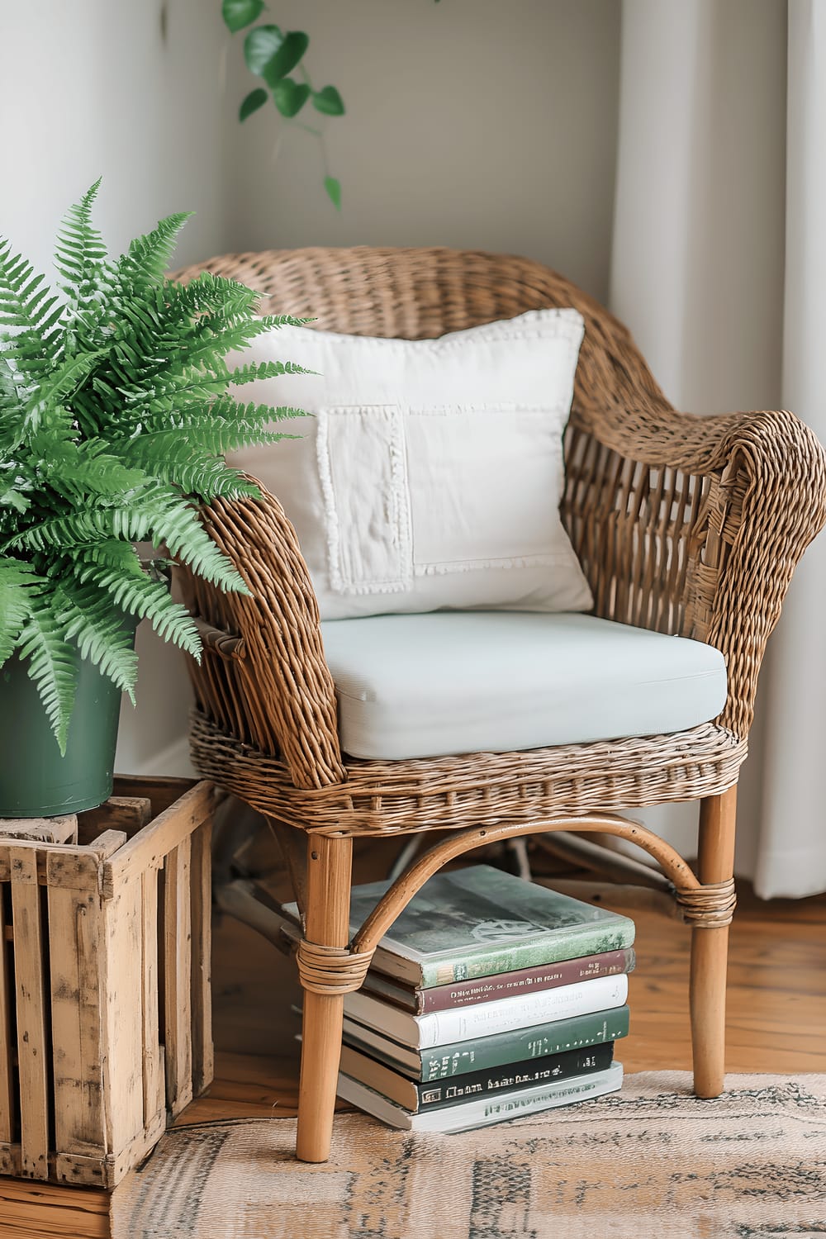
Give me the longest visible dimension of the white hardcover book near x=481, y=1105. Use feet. 0.9
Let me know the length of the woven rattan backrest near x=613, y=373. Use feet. 2.2
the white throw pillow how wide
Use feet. 1.2
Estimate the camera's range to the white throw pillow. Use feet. 6.7
